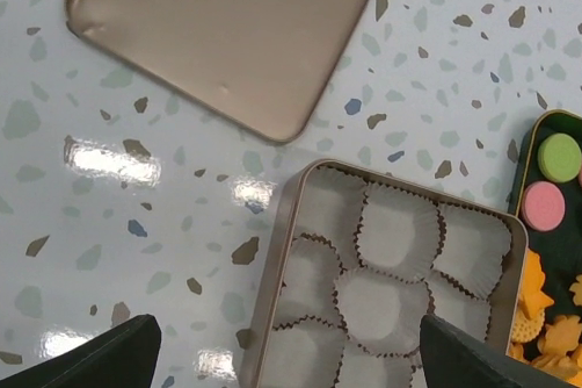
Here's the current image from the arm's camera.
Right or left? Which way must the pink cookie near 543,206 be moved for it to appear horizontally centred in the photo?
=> left
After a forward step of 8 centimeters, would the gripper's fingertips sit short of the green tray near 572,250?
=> yes
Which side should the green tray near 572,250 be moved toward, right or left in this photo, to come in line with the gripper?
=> left
